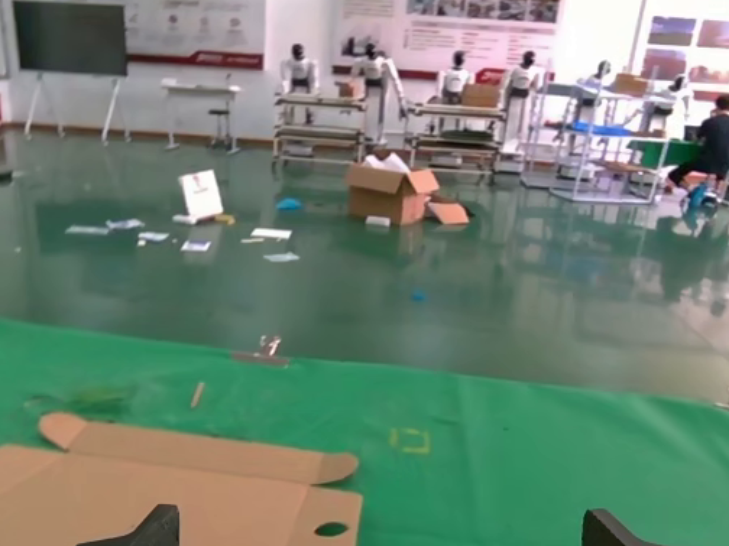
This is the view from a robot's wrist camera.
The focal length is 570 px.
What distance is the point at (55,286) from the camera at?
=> The camera is 291.0 centimeters from the point at (55,286).
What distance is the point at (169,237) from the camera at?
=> The camera is 384.5 centimeters from the point at (169,237).
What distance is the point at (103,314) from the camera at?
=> The camera is 267.3 centimeters from the point at (103,314).
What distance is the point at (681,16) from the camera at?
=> The camera is 598.9 centimeters from the point at (681,16).
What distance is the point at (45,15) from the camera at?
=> The camera is 610.1 centimeters from the point at (45,15).
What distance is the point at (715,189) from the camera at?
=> The camera is 623.4 centimeters from the point at (715,189).
